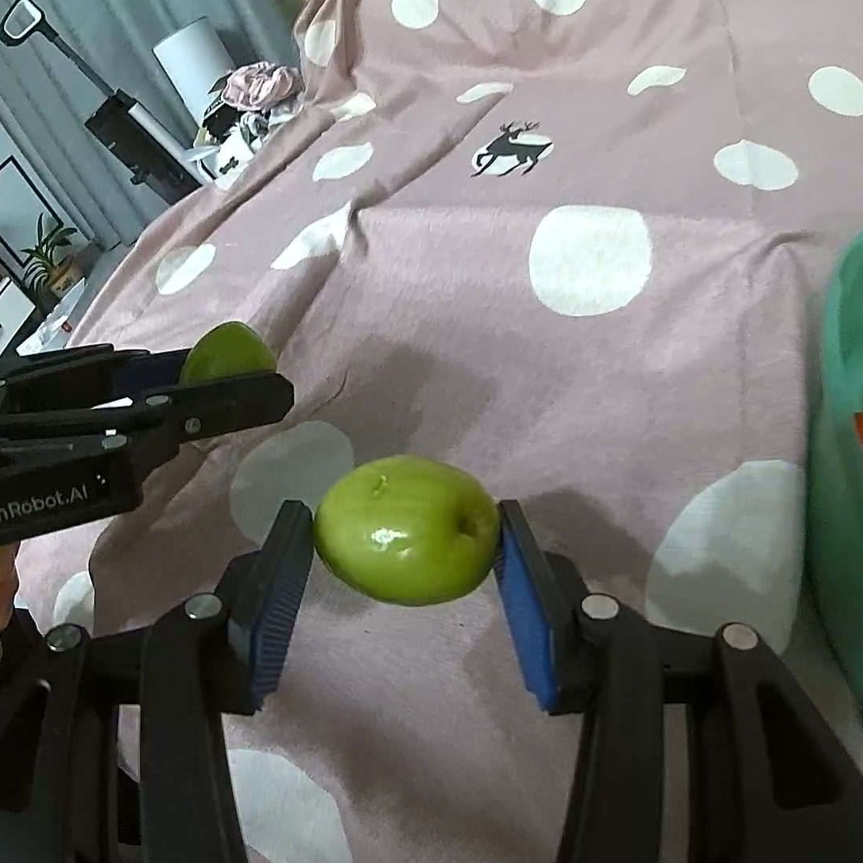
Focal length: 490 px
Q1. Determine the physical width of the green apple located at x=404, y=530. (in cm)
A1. Looks like 4.2cm.

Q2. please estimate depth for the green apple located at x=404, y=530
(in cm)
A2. I'd estimate 9.8cm.

